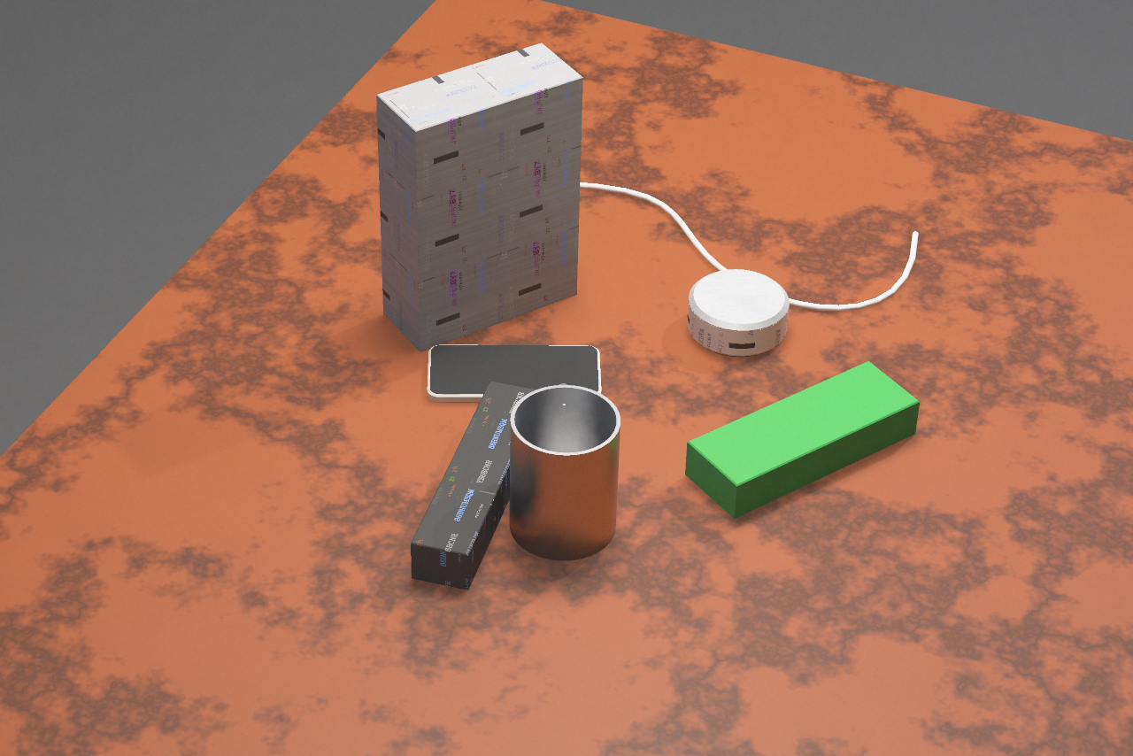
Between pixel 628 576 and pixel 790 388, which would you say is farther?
pixel 790 388

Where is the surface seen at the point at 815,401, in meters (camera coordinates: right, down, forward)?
(0.199, 0.019, 1.980)

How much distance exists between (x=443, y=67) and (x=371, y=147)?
15.6 centimetres

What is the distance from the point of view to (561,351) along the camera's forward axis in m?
2.069

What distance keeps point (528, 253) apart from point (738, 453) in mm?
280

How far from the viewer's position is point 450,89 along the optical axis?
1.987 metres

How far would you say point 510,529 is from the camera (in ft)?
6.249

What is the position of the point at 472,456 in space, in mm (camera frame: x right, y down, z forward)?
(-73, 61, 1917)

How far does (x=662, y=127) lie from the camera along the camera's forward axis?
2356 millimetres

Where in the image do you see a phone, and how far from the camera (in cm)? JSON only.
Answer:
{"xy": [509, 367], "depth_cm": 205.0}

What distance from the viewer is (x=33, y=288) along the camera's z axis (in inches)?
129.46

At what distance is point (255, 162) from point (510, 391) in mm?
1634

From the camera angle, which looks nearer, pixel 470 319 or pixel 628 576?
pixel 628 576

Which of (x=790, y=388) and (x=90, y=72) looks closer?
(x=790, y=388)

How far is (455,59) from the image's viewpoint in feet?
8.015

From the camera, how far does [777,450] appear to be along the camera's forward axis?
1.932m

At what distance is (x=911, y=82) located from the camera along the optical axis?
3736mm

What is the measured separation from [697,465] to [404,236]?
31.1 cm
